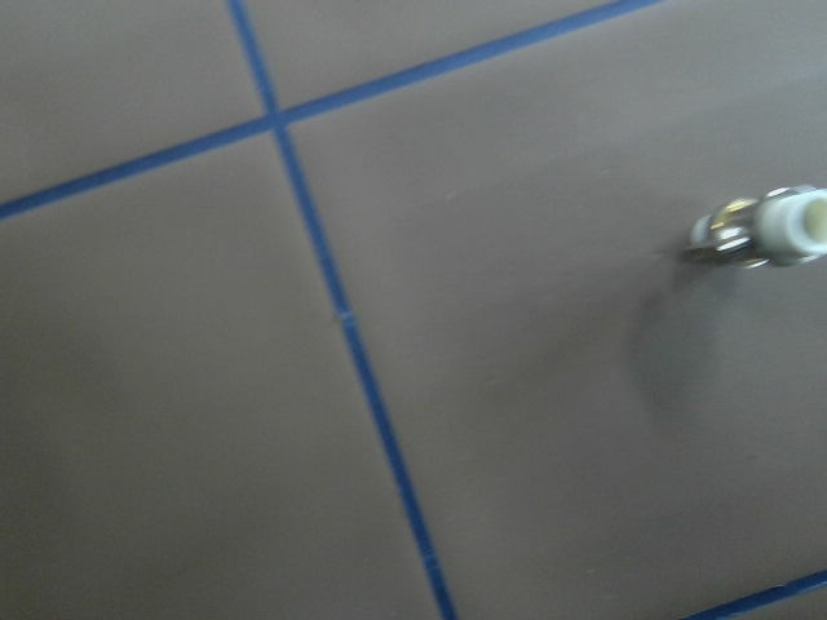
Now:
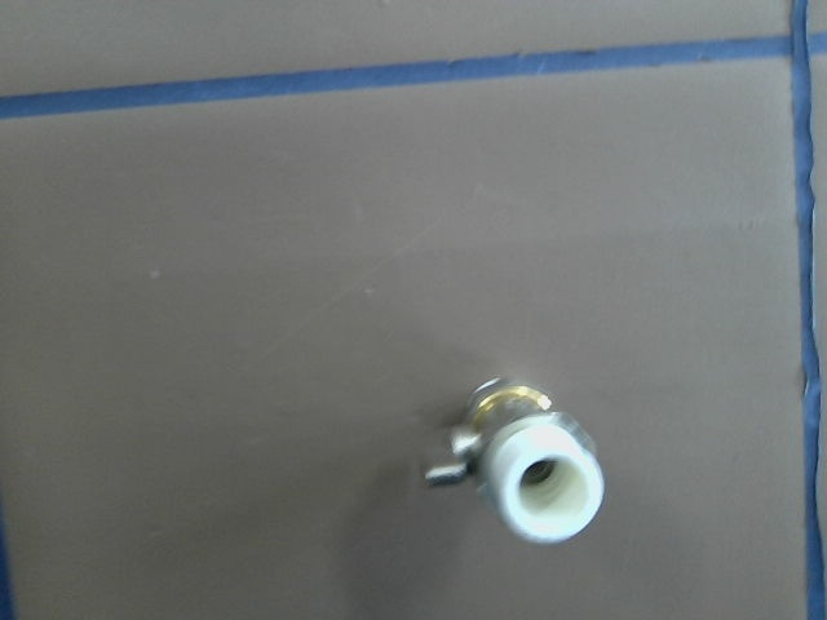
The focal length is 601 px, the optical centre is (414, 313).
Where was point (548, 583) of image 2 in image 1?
out of view
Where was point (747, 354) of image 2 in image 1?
out of view
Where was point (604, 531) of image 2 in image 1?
out of view
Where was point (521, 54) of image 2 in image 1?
out of view
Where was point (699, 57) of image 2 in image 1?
out of view
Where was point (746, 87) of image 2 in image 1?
out of view
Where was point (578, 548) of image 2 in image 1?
out of view
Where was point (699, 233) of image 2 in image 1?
out of view
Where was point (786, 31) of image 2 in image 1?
out of view
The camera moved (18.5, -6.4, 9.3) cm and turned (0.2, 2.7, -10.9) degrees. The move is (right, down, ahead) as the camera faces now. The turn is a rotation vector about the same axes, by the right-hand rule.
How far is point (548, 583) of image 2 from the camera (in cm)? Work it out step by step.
Match in image 1: out of view, so can't triangulate
Estimated depth: about 29.0 cm
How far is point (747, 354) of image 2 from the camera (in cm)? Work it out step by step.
Match in image 1: out of view, so can't triangulate
Estimated depth: about 28.6 cm
